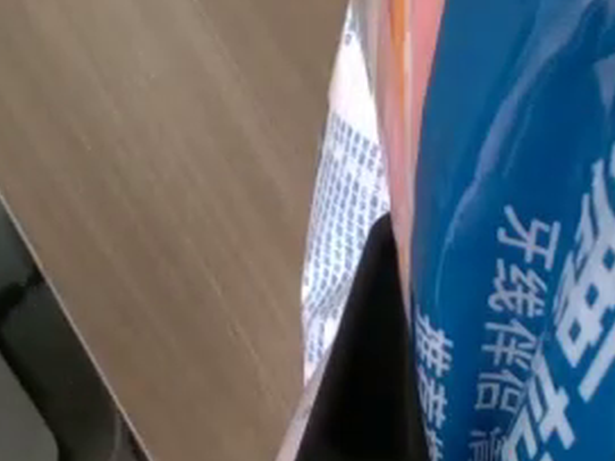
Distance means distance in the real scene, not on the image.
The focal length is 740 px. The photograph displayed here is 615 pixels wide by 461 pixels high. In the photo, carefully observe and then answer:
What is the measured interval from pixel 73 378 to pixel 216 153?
69.6 centimetres

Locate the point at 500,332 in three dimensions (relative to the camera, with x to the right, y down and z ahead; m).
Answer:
(0.017, 0.009, 0.063)

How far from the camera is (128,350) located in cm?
35.4

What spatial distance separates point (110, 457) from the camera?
3.188 ft

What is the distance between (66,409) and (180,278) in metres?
0.691

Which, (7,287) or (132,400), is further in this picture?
(7,287)

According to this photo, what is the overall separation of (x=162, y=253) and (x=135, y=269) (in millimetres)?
15

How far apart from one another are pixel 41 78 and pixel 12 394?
0.577 meters

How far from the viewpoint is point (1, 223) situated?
3.439 feet

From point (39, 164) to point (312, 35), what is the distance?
16.1cm

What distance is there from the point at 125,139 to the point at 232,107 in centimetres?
5.7

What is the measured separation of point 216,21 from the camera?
418 millimetres

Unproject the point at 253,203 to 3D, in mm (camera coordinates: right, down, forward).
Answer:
(-26, -14, 388)

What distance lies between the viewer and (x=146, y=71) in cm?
40.1

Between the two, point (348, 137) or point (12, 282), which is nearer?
point (348, 137)

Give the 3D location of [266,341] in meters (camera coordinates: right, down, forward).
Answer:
(-0.019, 0.055, 0.366)

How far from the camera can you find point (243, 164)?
39.4 centimetres

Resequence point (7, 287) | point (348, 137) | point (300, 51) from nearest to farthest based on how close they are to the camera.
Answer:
1. point (348, 137)
2. point (300, 51)
3. point (7, 287)

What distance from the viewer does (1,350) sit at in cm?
91.0

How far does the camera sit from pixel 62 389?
990 millimetres

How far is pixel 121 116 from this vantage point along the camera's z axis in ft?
1.280

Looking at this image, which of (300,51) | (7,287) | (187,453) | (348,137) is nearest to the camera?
(348,137)
